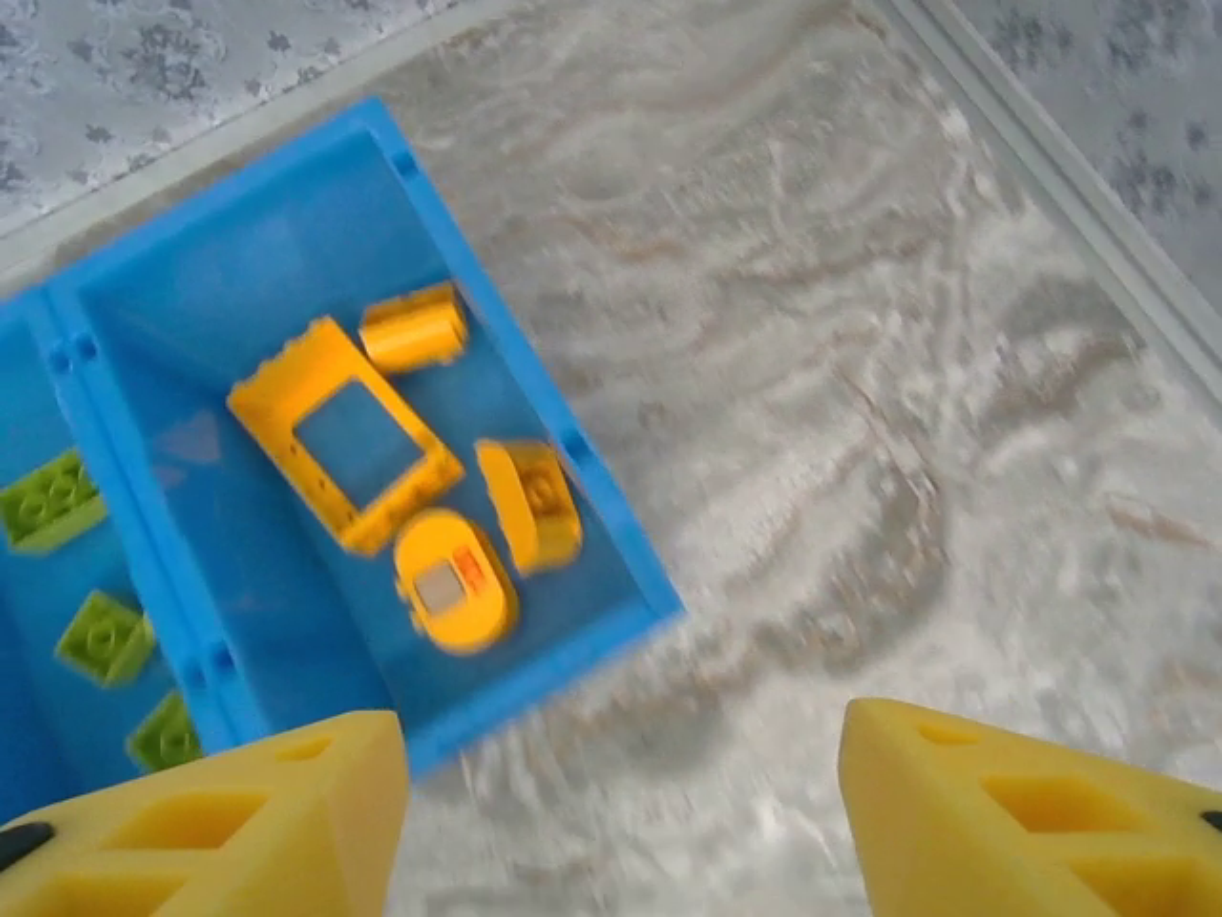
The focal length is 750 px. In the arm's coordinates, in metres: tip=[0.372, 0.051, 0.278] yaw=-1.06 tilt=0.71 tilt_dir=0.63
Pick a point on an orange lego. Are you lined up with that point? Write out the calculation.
Orange lego: pixel (319, 362)
Going straight down, the gripper lands at: (680, 683)
Gap right in the picture ≈ -0.169 m
Gap up in the picture ≈ 0.156 m
Picture right, in the arm's axes = (cos(yaw), sin(yaw)) = (cos(-1.06), sin(-1.06)) = (0.489, -0.872)
Picture up, in the arm's axes = (-sin(yaw), cos(yaw)) = (0.872, 0.489)
Move = gap right · picture right + gap up · picture up = -0.169 · (0.489, -0.872) + 0.156 · (0.872, 0.489) = (0.053, 0.224) m
Goal = tip + move = (0.372, 0.051) + (0.053, 0.224) = (0.425, 0.275) m
Length of the move = √(0.053² + 0.224²) = 0.230 m
Lined up (within 0.02 m)? 0.230 ≥ 0.02, so no
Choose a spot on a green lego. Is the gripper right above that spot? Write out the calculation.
Green lego: pixel (52, 505)
Going straight down, the gripper lands at: (680, 683)
Gap right in the picture ≈ -0.304 m
Gap up in the picture ≈ 0.089 m
Picture right, in the arm's axes = (cos(yaw), sin(yaw)) = (cos(-1.06), sin(-1.06)) = (0.489, -0.872)
Picture up, in the arm's axes = (-sin(yaw), cos(yaw)) = (0.872, 0.489)
Move = gap right · picture right + gap up · picture up = -0.304 · (0.489, -0.872) + 0.089 · (0.872, 0.489) = (-0.071, 0.309) m
Goal = tip + move = (0.372, 0.051) + (-0.071, 0.309) = (0.301, 0.360) m
Length of the move = √((-0.071)² + 0.309²) = 0.317 m
Lined up (within 0.02 m)? 0.317 ≥ 0.02, so no
